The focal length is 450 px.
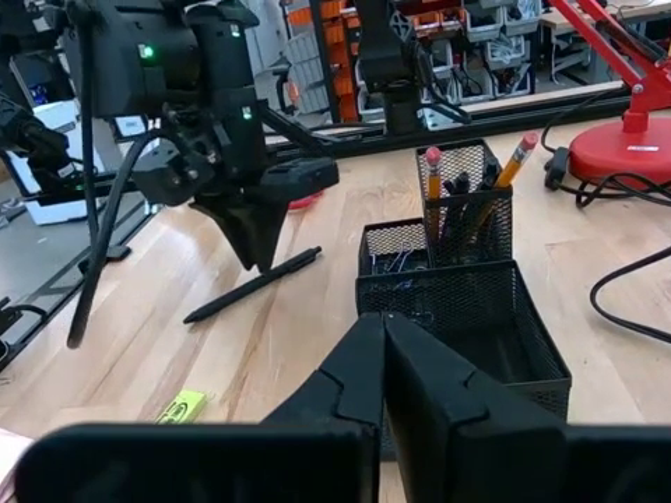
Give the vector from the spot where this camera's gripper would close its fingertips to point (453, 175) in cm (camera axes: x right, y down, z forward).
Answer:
(6.3, -6.6, 17.4)

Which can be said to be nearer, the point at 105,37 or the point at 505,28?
the point at 105,37

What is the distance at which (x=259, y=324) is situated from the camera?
369mm

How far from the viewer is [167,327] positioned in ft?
1.283

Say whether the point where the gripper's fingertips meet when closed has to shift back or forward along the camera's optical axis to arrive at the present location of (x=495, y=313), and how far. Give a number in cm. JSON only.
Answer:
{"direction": "forward", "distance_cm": 18.6}

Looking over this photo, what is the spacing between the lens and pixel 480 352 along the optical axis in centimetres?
29.2

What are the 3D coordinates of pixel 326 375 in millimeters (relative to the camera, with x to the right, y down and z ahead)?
(-1, 20, 72)

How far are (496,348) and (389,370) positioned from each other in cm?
22.8

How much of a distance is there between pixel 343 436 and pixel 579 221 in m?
0.435

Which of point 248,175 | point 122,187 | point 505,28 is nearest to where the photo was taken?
point 122,187

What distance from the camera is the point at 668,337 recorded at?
271mm

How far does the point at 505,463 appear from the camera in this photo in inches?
1.71

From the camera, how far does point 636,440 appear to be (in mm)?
33

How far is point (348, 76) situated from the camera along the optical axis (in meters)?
2.489

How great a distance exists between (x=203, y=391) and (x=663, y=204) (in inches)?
16.22

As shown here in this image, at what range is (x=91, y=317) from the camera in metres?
0.429

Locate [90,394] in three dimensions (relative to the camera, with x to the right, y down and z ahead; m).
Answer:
(-0.184, 0.107, 0.336)

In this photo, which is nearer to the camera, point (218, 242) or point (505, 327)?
point (505, 327)

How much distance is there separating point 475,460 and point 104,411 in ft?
1.093

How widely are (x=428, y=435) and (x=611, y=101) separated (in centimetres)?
69.2

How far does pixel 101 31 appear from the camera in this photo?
0.885 ft

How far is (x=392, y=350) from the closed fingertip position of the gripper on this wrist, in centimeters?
2.3

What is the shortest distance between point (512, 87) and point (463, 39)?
12.33 inches

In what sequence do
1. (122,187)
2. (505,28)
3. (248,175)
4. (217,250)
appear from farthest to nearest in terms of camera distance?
(505,28)
(217,250)
(248,175)
(122,187)

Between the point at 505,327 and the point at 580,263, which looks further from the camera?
the point at 580,263

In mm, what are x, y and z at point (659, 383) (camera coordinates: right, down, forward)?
(181, 74, 251)

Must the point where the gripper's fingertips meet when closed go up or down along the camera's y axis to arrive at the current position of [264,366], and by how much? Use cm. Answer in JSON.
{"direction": "down", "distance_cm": 6.4}
